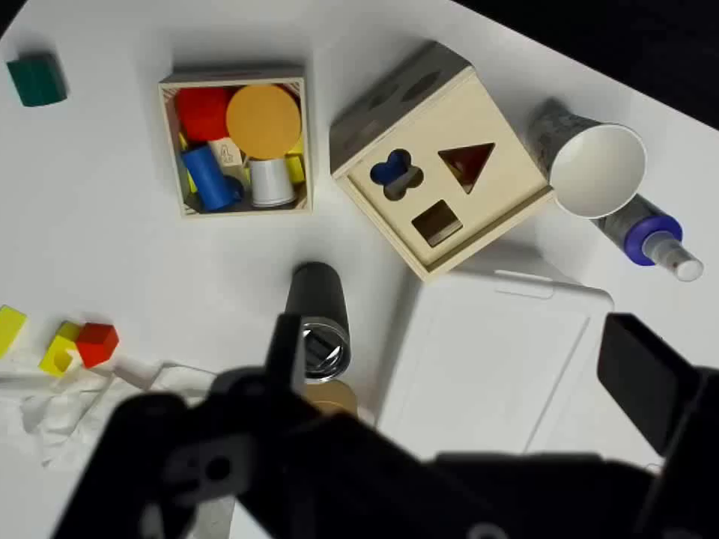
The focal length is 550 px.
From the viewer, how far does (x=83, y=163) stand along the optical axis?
1.878 feet

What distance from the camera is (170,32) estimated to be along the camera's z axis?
519mm

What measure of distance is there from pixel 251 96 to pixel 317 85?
0.08m

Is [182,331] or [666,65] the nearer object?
[182,331]

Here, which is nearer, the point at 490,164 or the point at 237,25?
the point at 490,164

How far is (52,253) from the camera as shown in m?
0.62

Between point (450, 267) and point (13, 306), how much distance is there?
0.51m

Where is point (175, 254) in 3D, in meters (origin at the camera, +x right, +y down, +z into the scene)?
(-0.211, -0.018, 0.626)

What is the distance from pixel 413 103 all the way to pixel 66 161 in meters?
0.38

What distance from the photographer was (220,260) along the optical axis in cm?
63.4

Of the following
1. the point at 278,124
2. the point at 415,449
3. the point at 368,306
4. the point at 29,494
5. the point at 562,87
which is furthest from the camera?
the point at 29,494

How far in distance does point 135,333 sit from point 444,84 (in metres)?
0.47

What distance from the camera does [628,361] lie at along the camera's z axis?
0.473 feet

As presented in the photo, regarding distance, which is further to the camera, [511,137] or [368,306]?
[368,306]

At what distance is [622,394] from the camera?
0.485 feet

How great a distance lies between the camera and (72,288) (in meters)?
0.64

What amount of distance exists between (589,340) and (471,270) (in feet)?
0.49

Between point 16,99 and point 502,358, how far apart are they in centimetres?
55.5

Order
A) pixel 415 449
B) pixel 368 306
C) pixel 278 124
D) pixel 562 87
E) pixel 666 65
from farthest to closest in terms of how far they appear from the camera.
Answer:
pixel 666 65
pixel 368 306
pixel 415 449
pixel 562 87
pixel 278 124

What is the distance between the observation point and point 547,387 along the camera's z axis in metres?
0.59

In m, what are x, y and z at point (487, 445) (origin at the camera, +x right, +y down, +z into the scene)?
(0.145, 0.200, 0.626)

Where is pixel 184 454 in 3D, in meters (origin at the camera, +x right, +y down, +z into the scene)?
(-0.034, 0.036, 0.107)

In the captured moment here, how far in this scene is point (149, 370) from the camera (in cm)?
69.9
